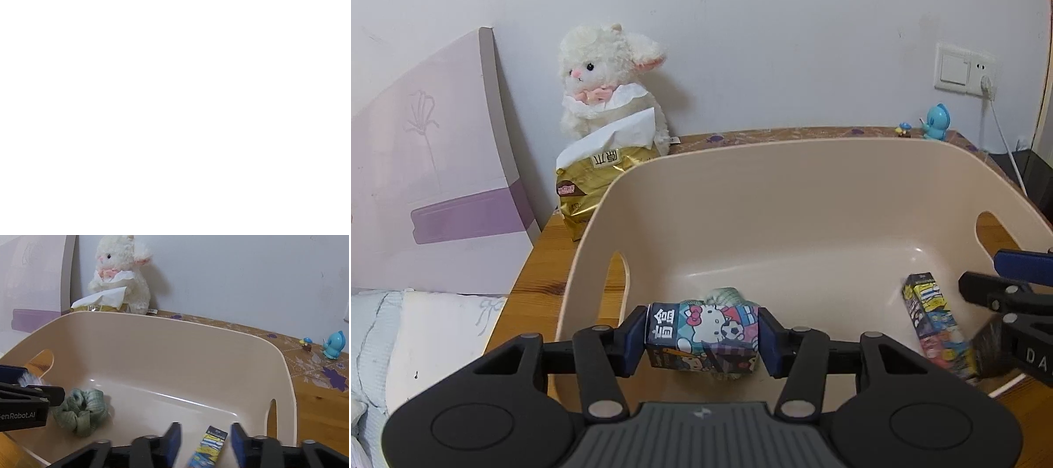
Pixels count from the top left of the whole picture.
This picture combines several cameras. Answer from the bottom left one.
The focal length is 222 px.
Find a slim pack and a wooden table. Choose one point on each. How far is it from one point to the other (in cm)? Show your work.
Slim pack: at (203, 460), depth ≈ 21.7 cm
Wooden table: at (343, 415), depth ≈ 32.8 cm
Difference across the image ≈ 24.0 cm
Depth difference = 32.8 - 21.7 = 11.1 cm
Total distance = sqrt(difference across the image^2 + depth difference^2) = sqrt(24.0^2 + 11.1^2) = 26.4 cm
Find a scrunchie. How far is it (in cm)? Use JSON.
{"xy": [81, 411], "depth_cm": 25.6}
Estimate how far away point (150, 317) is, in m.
0.260
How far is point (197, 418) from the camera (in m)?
0.289
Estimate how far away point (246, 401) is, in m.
0.281
